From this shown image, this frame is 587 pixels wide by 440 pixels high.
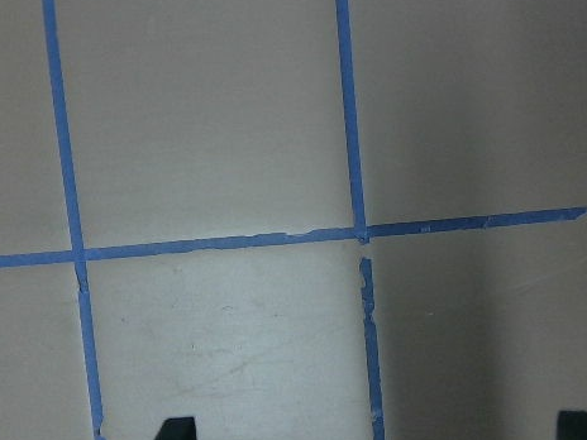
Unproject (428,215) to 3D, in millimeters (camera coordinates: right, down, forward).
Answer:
(110, -4, 476)

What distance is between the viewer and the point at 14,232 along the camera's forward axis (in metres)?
0.51

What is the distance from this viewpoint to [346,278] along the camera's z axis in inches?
19.18

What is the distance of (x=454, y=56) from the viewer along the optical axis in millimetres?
460

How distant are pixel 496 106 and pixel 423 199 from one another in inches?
3.69

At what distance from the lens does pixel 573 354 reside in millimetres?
478

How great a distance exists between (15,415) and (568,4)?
1.865 ft

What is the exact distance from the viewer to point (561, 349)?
1.569 ft

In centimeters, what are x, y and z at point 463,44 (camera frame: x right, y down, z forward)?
(13.5, -13.9, 45.9)

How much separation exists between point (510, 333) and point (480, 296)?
0.132 ft

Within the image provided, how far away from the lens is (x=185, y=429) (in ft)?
0.45

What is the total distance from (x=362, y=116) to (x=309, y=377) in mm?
221

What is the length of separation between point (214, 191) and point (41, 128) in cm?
15.0

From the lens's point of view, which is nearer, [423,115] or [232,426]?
[423,115]

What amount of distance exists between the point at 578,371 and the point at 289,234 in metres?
0.27

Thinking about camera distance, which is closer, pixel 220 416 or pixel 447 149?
pixel 447 149

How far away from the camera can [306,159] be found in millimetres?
480

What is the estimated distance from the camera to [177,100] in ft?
1.59

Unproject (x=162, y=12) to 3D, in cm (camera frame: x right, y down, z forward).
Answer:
(-10.4, -16.5, 47.6)

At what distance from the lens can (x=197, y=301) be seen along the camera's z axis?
50.0 centimetres
